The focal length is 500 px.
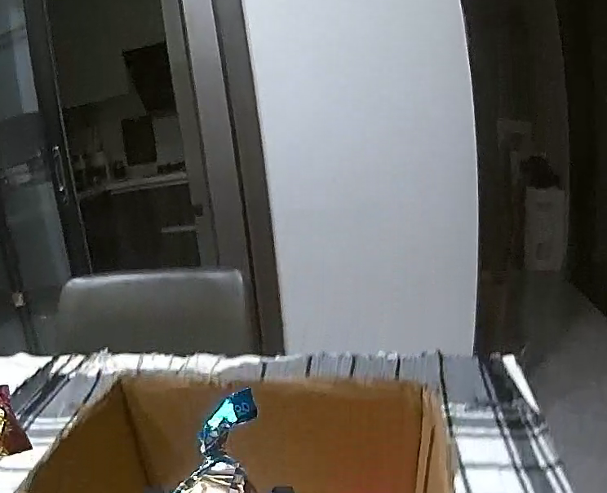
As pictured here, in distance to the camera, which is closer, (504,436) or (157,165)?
(504,436)

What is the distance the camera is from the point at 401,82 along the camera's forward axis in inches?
51.23

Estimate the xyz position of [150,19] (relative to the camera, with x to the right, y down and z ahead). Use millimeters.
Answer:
(-1015, -1727, 3323)

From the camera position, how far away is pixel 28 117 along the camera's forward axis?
1552 mm

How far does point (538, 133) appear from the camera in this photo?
328.6cm

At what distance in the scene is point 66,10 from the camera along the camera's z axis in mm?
3292

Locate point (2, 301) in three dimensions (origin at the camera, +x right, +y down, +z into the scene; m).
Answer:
(-1.202, 0.174, 1.765)

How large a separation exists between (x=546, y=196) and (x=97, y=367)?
10.518 ft

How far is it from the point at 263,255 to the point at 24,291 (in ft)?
3.30

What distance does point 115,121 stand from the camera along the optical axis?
3706mm

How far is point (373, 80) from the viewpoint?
1309 mm

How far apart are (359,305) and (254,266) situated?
332 mm

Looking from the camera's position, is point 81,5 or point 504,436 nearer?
point 504,436

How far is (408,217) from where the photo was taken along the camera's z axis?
139.4 centimetres

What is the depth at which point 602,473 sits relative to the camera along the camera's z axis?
1336mm

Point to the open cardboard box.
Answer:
[434,457]

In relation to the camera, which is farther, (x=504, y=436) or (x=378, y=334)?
(x=378, y=334)

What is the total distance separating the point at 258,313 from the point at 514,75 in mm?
2851
